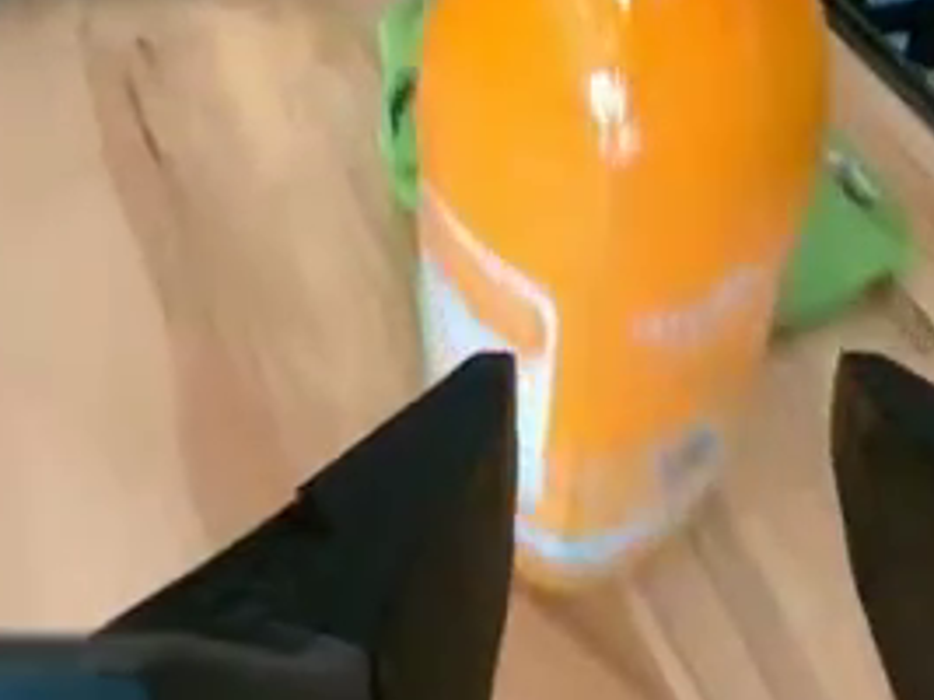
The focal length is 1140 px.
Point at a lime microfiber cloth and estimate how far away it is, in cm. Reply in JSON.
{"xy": [848, 257], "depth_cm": 38.4}
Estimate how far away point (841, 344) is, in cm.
37.0
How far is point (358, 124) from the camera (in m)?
0.43
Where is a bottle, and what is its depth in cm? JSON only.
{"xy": [620, 89], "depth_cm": 19.6}
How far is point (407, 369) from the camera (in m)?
0.35
